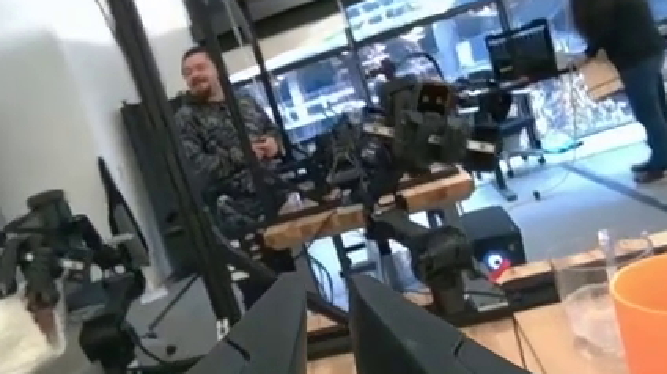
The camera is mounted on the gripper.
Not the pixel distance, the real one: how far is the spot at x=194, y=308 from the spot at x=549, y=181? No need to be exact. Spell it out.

Three hundred thirteen centimetres

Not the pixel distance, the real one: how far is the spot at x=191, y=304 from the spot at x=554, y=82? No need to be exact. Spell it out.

Three hundred fifty-one centimetres

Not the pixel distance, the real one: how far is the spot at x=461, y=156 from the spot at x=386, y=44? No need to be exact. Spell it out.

Four hundred three centimetres

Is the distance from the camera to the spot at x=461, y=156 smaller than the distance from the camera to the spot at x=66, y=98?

Yes

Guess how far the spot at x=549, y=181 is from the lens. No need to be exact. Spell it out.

Four hundred forty-five centimetres

